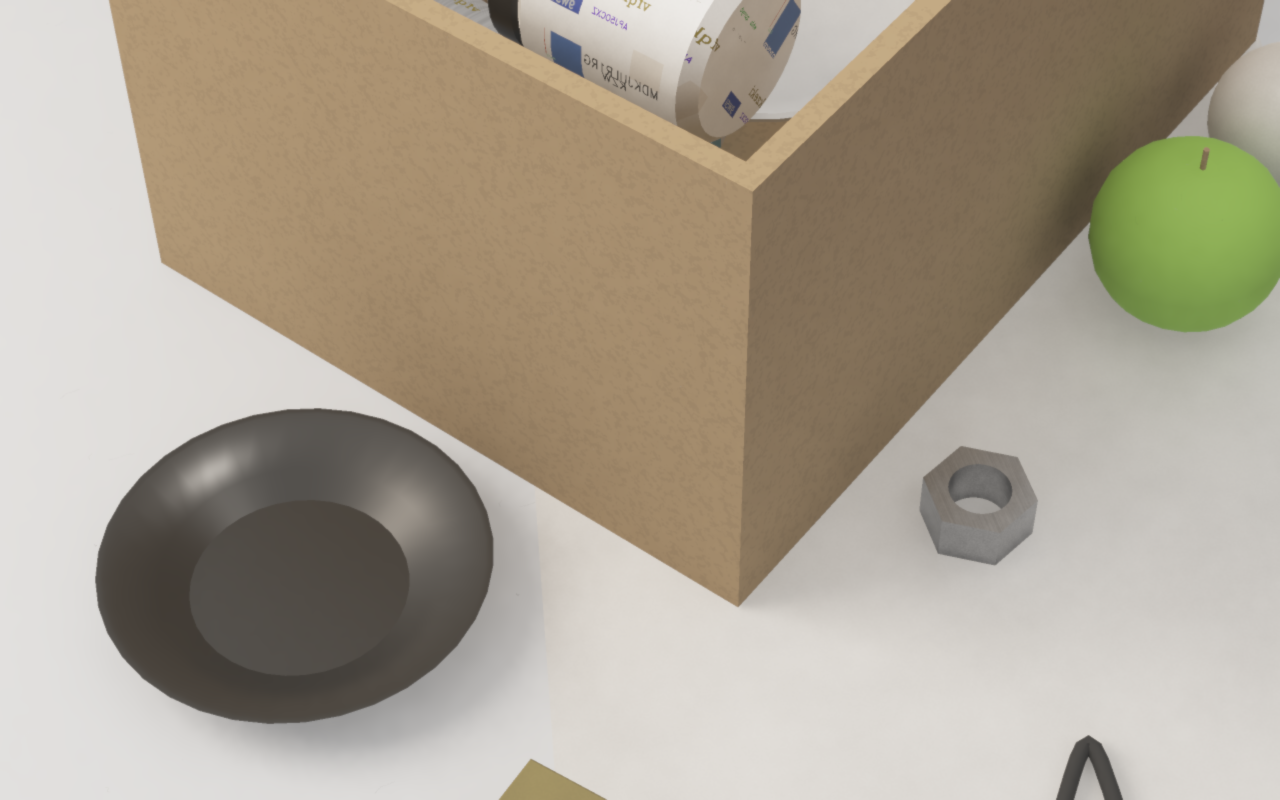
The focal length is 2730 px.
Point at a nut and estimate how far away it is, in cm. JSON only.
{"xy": [983, 483], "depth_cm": 105.5}
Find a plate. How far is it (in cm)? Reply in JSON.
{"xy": [294, 565], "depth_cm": 103.8}
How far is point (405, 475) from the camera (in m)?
1.05
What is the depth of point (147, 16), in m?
1.03
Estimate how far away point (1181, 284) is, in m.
1.07
